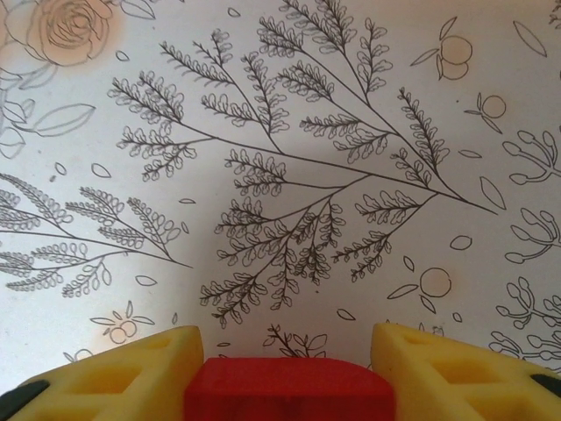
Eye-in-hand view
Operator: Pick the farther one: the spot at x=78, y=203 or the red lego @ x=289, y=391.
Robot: The spot at x=78, y=203, I'd say.
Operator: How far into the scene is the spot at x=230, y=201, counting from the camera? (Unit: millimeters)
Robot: Close to 104 mm.
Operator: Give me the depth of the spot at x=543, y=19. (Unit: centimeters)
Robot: It's roughly 10.1 cm from the lens.
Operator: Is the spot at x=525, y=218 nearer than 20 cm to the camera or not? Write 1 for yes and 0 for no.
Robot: 1
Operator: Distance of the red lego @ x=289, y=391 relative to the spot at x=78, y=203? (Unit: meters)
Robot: Roughly 0.084 m in a straight line.
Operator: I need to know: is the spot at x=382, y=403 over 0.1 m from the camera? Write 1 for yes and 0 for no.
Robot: 0
